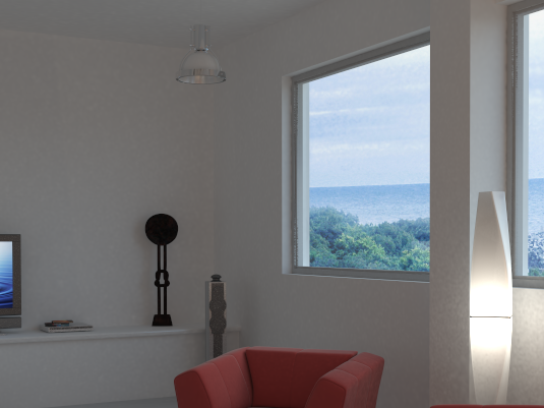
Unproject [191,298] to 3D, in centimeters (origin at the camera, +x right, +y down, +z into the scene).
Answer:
(-84, 99, 941)

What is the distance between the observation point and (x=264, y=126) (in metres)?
8.58

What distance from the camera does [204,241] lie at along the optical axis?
951 centimetres

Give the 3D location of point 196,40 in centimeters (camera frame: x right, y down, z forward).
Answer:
(-56, -121, 679)

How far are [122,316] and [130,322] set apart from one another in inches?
4.0

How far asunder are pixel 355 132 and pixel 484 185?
1882mm

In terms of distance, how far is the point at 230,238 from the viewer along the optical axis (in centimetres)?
920

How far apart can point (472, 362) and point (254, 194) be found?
3895 mm

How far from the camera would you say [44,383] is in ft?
26.4

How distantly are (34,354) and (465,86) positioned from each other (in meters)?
4.55

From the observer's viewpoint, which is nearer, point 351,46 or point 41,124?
point 351,46

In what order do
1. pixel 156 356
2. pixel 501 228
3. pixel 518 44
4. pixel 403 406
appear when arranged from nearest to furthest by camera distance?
pixel 501 228, pixel 518 44, pixel 403 406, pixel 156 356

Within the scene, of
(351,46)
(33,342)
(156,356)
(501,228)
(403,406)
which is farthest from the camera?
(156,356)

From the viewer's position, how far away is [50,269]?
872cm

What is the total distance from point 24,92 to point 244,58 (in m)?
2.14

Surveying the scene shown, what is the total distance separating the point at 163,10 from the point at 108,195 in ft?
6.71

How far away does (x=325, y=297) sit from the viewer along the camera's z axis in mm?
7551

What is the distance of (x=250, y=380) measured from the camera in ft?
20.4

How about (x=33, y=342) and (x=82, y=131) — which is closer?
(x=33, y=342)

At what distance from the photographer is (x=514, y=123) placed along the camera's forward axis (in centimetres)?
582

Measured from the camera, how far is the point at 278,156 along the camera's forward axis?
27.4ft

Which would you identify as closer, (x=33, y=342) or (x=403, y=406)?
(x=403, y=406)

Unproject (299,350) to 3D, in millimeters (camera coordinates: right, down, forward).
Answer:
(192, 1023, 6250)
